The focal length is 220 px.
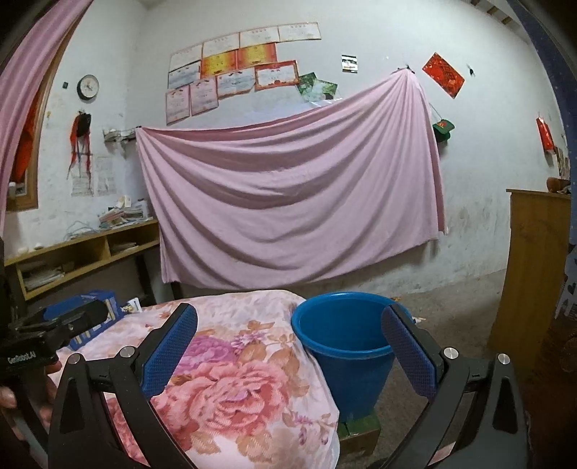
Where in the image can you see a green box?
[361, 426]

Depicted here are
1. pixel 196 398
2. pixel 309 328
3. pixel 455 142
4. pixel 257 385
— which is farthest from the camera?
pixel 455 142

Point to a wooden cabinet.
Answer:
(534, 267)

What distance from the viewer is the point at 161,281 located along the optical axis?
1.444 meters

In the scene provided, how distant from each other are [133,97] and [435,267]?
262.3 centimetres

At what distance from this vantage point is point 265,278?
1253 mm

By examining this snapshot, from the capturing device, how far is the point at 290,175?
1198mm

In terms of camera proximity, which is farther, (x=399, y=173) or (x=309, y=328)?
(x=399, y=173)

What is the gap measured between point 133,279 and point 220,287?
742mm

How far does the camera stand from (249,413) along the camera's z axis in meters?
0.183

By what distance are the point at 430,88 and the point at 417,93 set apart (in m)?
0.221

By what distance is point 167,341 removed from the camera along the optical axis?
0.073 m

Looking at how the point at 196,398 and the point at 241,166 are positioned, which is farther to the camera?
the point at 241,166

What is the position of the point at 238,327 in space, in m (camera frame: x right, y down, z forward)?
(-0.093, 0.169, 0.402)

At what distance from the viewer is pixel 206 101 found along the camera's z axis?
46.72 inches

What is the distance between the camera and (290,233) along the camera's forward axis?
1.246m

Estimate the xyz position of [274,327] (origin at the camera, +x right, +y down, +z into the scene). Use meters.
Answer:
(-0.020, 0.156, 0.380)

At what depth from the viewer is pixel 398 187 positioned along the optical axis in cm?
114.1

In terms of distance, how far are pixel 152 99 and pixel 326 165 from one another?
1.382 m
